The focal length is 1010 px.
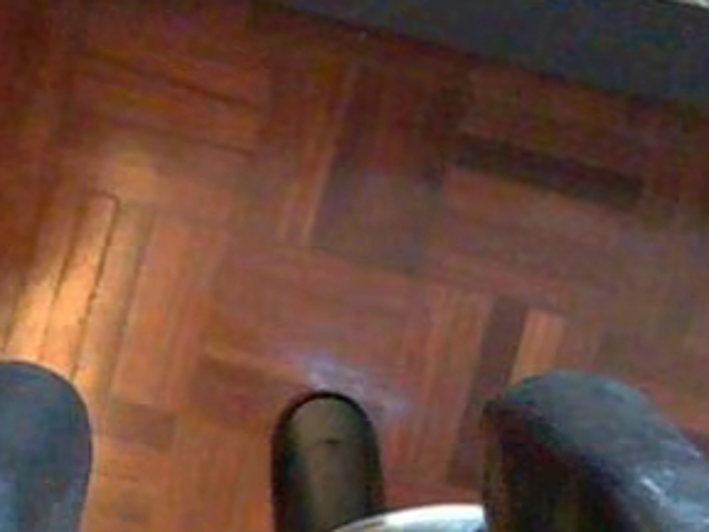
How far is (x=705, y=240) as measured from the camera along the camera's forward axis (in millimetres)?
691

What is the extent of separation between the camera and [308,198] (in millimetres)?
660

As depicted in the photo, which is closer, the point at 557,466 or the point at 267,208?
the point at 557,466

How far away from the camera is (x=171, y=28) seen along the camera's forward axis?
2.139ft

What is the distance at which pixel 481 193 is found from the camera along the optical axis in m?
0.675

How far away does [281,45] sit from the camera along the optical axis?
663mm

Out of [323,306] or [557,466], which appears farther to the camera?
[323,306]

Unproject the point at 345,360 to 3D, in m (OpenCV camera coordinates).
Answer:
(-0.007, 0.063, 0.657)

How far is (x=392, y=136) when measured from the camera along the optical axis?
26.36 inches

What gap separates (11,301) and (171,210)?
0.121 metres

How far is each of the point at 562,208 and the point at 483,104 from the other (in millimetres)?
85

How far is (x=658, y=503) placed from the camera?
0.075 meters

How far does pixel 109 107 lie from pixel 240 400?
210mm

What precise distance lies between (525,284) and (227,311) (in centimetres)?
19.7

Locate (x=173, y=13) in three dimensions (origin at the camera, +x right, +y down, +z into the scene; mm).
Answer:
(-119, -164, 653)

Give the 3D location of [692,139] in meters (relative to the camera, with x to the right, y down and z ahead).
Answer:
(0.219, -0.081, 0.694)

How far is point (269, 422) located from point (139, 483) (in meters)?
0.095

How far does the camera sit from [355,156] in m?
0.666

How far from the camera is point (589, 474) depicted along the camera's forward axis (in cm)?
8.3

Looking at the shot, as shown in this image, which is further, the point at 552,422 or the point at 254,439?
the point at 254,439
